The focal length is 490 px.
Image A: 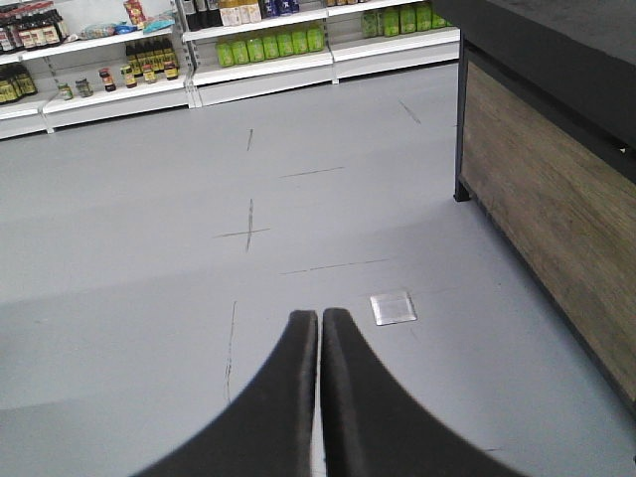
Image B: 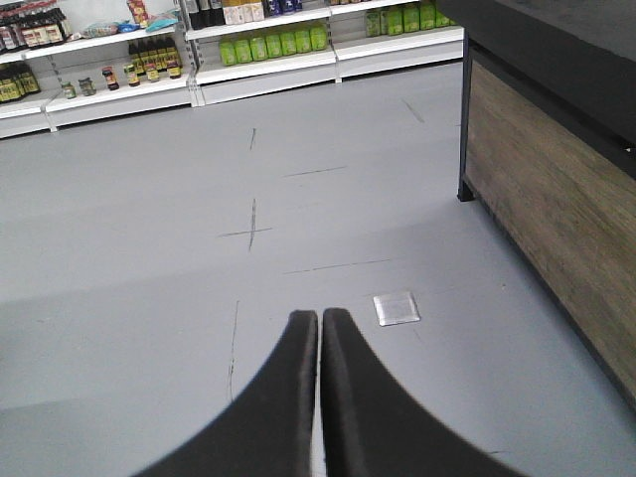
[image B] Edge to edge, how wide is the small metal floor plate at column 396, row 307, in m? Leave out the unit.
0.12
